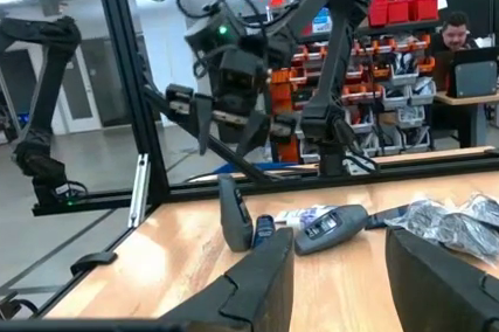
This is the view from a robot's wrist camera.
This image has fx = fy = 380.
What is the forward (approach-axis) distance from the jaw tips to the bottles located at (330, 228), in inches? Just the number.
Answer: 14.4
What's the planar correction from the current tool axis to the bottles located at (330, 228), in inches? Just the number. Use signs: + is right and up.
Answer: [1.0, -7.5]
